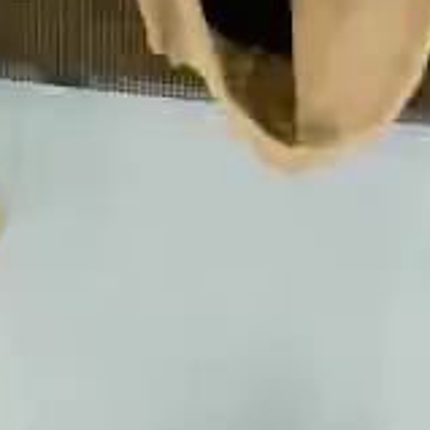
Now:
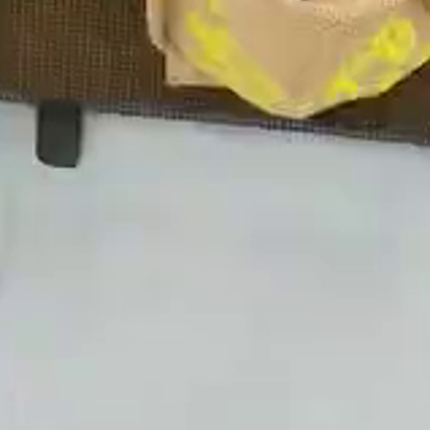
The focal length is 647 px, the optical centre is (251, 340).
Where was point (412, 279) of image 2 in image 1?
[420, 202]
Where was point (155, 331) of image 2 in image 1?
[165, 253]
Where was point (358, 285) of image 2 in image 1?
[365, 208]
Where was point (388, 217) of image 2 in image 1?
[398, 138]
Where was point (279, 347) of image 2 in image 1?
[287, 269]
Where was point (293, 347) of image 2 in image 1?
[300, 269]
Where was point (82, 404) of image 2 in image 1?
[97, 323]
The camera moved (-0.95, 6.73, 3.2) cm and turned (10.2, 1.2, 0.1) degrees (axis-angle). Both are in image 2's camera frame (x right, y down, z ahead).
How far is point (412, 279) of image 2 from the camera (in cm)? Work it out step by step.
In image 1: (420, 202)
Lens distortion: small
With the camera's turn undone = (420, 202) rotated by (-10.2, -1.2, -0.1) degrees = (402, 319)
Parallax in y = 319 - 279 = 40 px
Pixels from centre = 319 - 340 = -21 px
Depth = (focal length * move down - pixels from centre * move ahead) / parallax = (647 * 6.73 - (-21) * 3.2) / 40 = (4354.31 - (-67.2)) / 40 = 4421.51 / 40 = 110.5 cm
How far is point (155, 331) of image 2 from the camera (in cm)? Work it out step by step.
In image 1: (165, 253)
Lens distortion: small
With the camera's turn undone = (165, 253) rotated by (-10.2, -1.2, -0.1) degrees = (152, 369)
Parallax in y = 369 - 331 = 38 px
Pixels from centre = 369 - 340 = 29 px
Depth = (focal length * move down - pixels from centre * move ahead) / parallax = (647 * 6.73 - 29 * 3.2) / 38 = (4354.31 - 92.8) / 38 = 4261.51 / 38 = 112.1 cm
